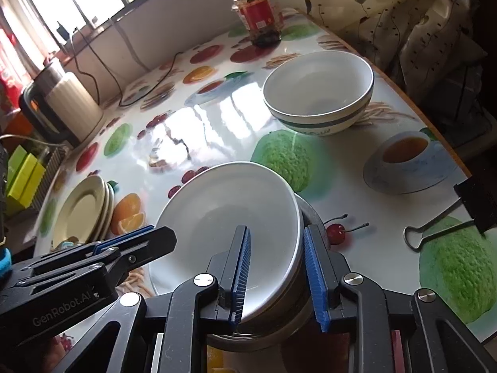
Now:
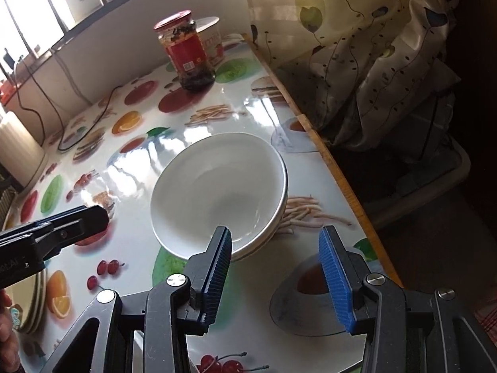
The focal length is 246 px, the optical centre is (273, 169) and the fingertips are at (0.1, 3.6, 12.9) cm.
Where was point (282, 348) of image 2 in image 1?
[378, 205]
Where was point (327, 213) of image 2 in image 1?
[396, 111]
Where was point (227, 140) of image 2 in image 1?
[319, 56]
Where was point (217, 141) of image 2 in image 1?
[309, 57]
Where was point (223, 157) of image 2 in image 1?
[315, 66]
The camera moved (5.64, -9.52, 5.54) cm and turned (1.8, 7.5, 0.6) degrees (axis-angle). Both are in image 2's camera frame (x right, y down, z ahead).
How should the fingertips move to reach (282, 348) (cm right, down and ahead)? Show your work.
Same point in image 1: (378, 205)
Lens distortion: too large to triangulate
Depth ≈ 14.5 cm
Right of the camera ≈ 0.7 cm
Down from the camera ≈ 13.1 cm
From the fingertips = (right, down, depth) − fingertips = (0.7, 13.1, 14.5) − (0.1, 3.6, 12.9) = (0.6, 9.5, 1.6) cm
Would closing now pinch that exact spot? no
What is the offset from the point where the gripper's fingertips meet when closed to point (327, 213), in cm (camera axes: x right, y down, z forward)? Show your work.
Same point in image 1: (396, 111)
Lens distortion: too large to triangulate
Depth ≈ 20.5 cm
Right of the camera ≈ 4.7 cm
Down from the camera ≈ 3.8 cm
From the fingertips = (right, down, depth) − fingertips = (4.7, 3.8, 20.5) − (0.1, 3.6, 12.9) = (4.6, 0.2, 7.6) cm
Would closing now pinch that exact spot? no
